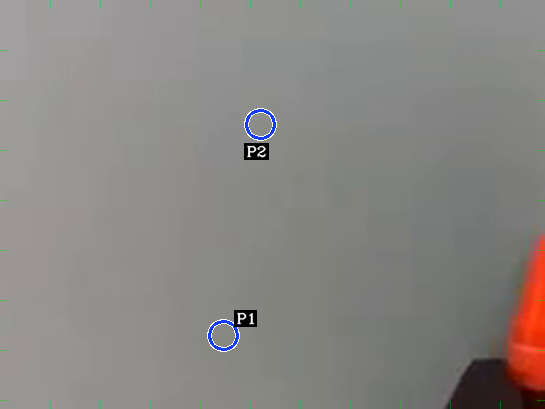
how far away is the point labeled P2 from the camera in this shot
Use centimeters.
~10.3 centimeters.
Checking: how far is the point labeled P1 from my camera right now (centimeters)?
~10.8 centimeters.
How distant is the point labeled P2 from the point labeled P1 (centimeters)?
~2.6 centimeters.
